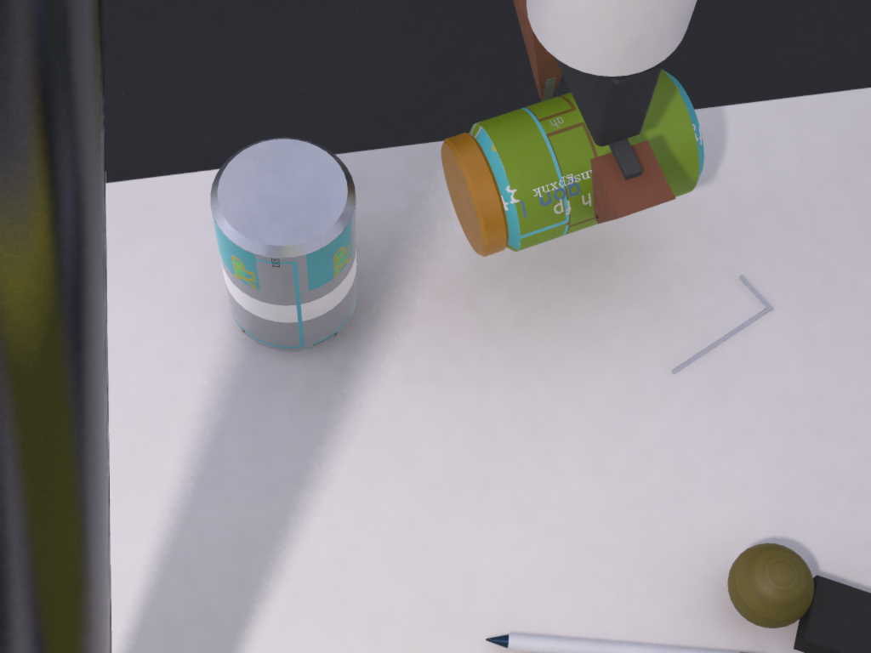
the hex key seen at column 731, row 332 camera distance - 736 millimeters
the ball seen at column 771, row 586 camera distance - 624 millimeters
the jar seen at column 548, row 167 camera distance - 663 millimeters
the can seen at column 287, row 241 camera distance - 625 millimeters
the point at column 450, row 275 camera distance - 749 millimeters
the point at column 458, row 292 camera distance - 744 millimeters
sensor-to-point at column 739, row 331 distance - 739 millimeters
